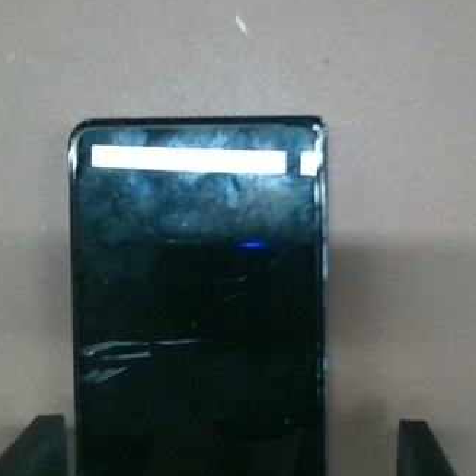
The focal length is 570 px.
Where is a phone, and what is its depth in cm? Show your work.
Location: (197, 329)
Edge pixels: (73, 349), (323, 345)
Apparent span = sqrt((323 - 73)**2 + (349 - 345)**2) = 250 px
Physical span ~ 6.7 cm
Distance from the camera = focal length * physical span / apparent span = 570 * 6.7 / 250 = 15.3 cm
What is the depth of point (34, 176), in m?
0.16
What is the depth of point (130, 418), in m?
0.15
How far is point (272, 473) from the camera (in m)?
0.15
